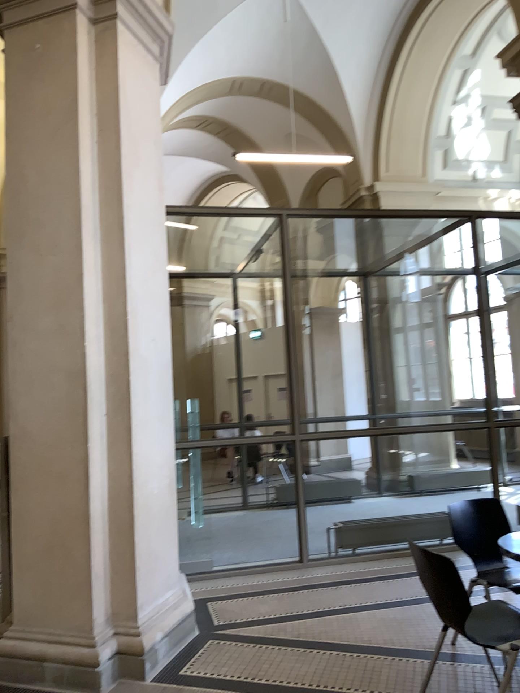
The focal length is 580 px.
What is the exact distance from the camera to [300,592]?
4.31 meters

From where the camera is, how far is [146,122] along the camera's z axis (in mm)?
3914

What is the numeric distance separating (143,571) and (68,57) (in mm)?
3159

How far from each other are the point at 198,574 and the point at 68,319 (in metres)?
2.54

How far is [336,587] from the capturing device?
438 cm

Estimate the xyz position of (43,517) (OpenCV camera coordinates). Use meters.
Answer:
(-1.26, 1.00, 3.34)

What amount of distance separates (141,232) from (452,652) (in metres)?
3.15

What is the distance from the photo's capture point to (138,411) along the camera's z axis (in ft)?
11.8

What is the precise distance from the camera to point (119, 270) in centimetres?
359

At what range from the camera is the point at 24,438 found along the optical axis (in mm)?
3451

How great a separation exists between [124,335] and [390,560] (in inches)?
119

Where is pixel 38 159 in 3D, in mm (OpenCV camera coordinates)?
(-1361, -1128, 3529)

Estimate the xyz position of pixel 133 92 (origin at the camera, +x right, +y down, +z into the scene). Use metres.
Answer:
(-0.85, -1.67, 3.83)

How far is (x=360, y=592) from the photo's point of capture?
168 inches

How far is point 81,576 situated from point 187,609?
2.78 ft

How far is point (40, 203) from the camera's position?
3510 mm

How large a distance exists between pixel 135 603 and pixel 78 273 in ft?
6.38

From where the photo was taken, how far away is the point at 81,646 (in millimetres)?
3146
